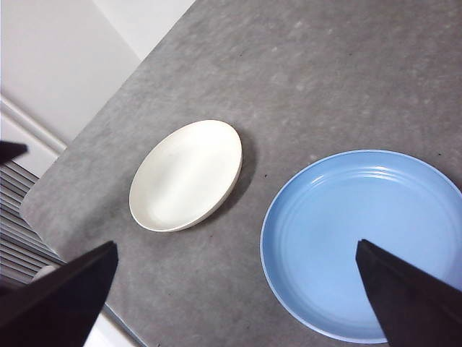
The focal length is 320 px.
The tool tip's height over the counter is twenty-three centimetres.
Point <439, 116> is zero centimetres above the counter.
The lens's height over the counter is thirty-four centimetres.
